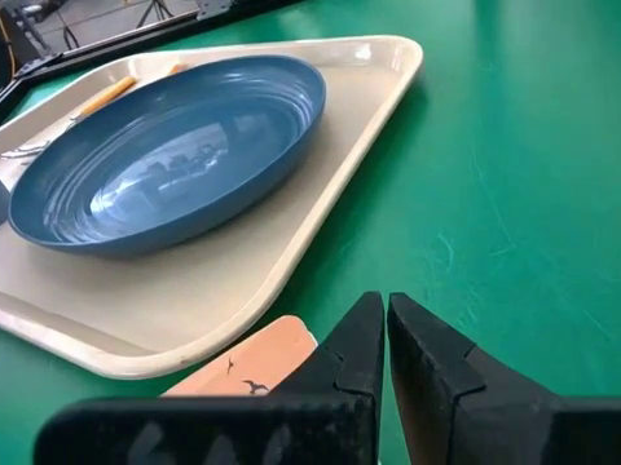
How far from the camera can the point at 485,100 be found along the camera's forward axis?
0.291 m

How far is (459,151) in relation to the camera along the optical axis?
0.846 feet

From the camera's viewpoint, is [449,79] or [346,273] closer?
[346,273]

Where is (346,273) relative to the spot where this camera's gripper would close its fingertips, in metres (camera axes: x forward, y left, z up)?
(0.108, 0.001, -0.001)

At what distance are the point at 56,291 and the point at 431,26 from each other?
15.47 inches

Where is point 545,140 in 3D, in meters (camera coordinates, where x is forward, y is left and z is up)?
(0.242, -0.143, 0.056)

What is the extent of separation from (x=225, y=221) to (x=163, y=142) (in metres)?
0.150

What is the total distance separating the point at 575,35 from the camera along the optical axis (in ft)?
1.048

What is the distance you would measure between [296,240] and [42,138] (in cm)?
40.5

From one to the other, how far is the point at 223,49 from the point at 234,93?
0.375 feet

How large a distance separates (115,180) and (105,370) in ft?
0.648

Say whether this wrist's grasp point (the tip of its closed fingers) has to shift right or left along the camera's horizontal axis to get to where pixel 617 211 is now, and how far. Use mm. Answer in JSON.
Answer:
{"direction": "right", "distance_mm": 131}

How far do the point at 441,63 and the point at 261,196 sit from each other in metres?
0.202

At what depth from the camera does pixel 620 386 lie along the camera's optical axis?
0.140m

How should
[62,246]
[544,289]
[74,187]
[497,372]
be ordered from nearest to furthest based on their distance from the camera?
[497,372], [544,289], [62,246], [74,187]

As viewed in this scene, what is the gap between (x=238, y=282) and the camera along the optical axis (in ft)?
0.766

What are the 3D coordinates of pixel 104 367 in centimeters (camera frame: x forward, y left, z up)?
(19.3, 9.1, -6.0)

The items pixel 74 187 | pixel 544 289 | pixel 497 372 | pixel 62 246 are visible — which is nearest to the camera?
pixel 497 372

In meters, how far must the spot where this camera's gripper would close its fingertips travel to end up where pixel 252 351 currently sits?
0.094

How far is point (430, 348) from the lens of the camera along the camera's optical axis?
2.80 inches

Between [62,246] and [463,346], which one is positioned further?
[62,246]

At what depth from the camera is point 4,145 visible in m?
0.480

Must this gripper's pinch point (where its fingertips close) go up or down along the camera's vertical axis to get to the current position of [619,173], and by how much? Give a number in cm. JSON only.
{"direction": "up", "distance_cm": 5.1}

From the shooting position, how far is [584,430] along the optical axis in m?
0.033

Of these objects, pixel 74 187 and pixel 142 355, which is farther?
pixel 74 187

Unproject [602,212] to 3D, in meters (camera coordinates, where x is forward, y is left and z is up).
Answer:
(0.194, -0.144, 0.010)

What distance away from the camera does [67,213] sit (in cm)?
31.6
